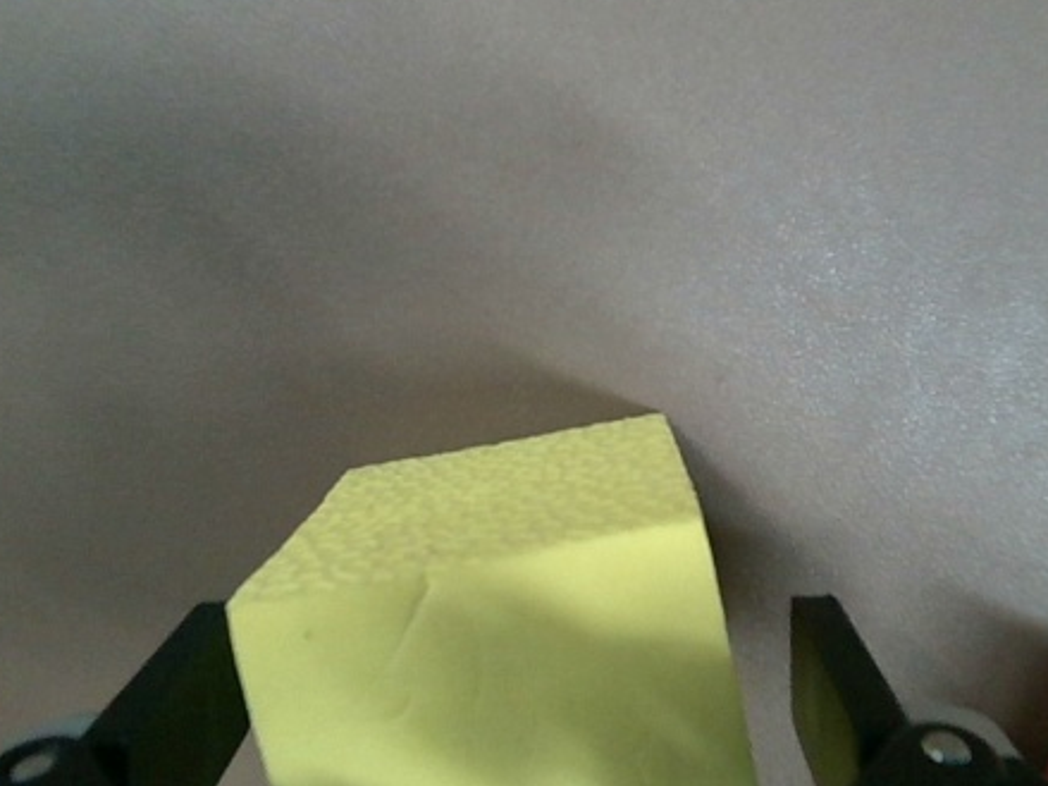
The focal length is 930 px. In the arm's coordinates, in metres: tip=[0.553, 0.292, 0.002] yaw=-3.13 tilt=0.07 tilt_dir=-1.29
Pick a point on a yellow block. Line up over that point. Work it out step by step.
Yellow block: pixel (483, 651)
Where the gripper would land: (519, 610)
Offset right in the picture ≈ 0.000 m
Offset up in the picture ≈ 0.017 m (measured parallel to the ground, though from here the point appears below the landing spot)
Picture right, in the arm's axes = (cos(yaw), sin(yaw)) = (cos(-3.13), sin(-3.13)) = (-1.000, -0.012)
Picture up, in the arm's axes = (-sin(yaw), cos(yaw)) = (0.012, -1.000)
Move = offset right * picture right + offset up * picture up = 0.000 * (-1.000, -0.012) + 0.017 * (0.012, -1.000) = (0.000, -0.017) m
New position = tip + move = (0.553, 0.292) + (0.000, -0.017) = (0.553, 0.275) m
Distance to move = sqrt(0.000^2 + (-0.017)^2) = 0.017 m
Lined up to begin with (within 0.02 m)? 0.017 < 0.02, so yes
